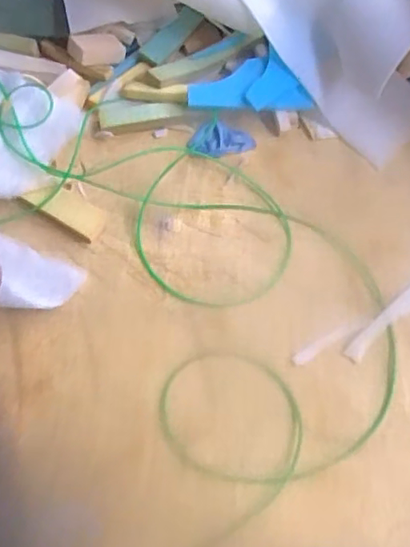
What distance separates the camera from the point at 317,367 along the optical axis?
149.4cm

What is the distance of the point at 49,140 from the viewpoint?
5.329 feet

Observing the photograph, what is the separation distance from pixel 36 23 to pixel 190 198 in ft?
2.617

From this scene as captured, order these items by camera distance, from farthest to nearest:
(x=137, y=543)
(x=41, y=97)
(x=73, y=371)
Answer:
(x=41, y=97) > (x=73, y=371) > (x=137, y=543)

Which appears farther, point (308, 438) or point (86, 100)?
point (86, 100)

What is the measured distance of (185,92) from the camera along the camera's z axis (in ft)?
5.873

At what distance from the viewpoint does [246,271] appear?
62.79 inches

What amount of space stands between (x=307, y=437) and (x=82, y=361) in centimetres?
56.5

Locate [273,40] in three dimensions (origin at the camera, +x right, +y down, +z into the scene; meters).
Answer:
(0.230, -0.779, 1.850)

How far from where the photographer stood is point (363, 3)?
168.8 cm

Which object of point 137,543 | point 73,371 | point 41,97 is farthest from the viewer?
point 41,97

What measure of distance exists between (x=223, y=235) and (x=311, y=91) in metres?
0.556

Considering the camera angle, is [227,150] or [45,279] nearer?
[45,279]

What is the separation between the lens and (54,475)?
4.552 feet

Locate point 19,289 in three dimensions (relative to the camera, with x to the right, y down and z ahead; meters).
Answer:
(-0.452, 0.031, 1.456)

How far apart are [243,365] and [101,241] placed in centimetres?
48.8

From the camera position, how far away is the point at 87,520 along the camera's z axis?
4.400 feet

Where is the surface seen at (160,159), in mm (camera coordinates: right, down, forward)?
(-124, -319, 1595)

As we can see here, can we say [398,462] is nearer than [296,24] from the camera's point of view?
Yes

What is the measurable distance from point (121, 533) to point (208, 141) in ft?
3.344

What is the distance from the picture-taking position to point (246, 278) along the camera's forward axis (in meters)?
1.589

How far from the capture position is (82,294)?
1.535 m

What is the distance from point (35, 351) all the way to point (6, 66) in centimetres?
93.8
